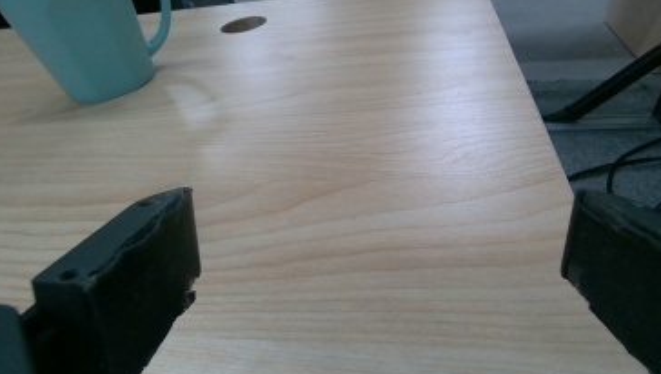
Prompt: I'd like the distance from the camera to the cup located at (77, 26). Answer in centimetres.
Response: About 28.4 cm.

Prompt: I'd like the distance from the camera to pixel (534, 111). Answer in centimetres.
Response: About 21.8 cm.

Prompt: I'd like the distance from the camera to pixel (2, 235). Answer in centimetres.
Response: About 21.1 cm.

